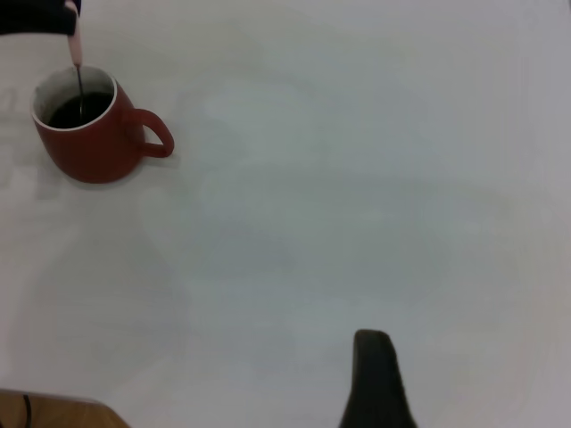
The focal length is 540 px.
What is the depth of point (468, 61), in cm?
64.5
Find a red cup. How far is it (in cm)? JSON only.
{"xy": [102, 151], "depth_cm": 52.6}
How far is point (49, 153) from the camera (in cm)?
53.8
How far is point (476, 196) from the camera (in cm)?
55.6
